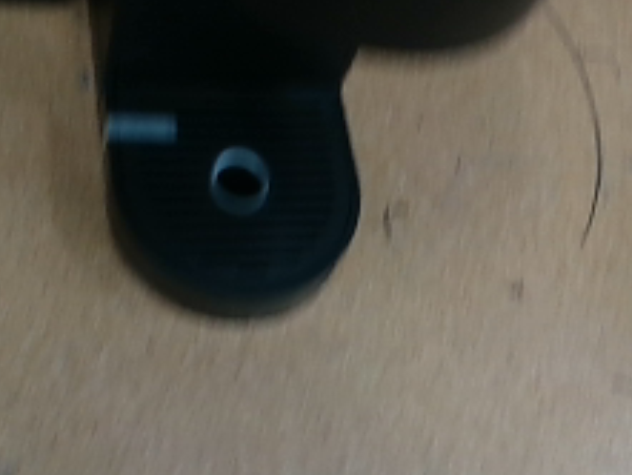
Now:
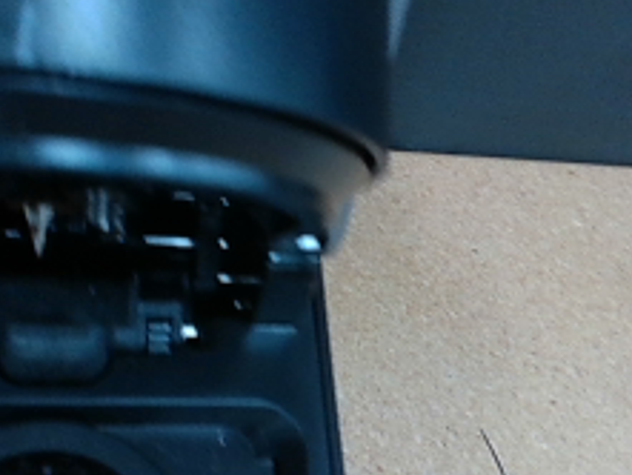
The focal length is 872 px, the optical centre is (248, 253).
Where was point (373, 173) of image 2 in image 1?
out of view
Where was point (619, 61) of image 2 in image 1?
out of view
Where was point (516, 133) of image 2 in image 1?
out of view
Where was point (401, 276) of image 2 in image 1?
out of view
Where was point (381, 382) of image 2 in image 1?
out of view
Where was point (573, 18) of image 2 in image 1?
out of view
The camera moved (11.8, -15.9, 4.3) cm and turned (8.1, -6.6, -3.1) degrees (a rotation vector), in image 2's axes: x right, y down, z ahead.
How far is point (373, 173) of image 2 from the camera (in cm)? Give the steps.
In image 1: out of view, so can't triangulate
Depth ≈ 12.7 cm
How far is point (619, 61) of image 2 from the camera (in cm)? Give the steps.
In image 1: out of view, so can't triangulate
Depth ≈ 49.6 cm
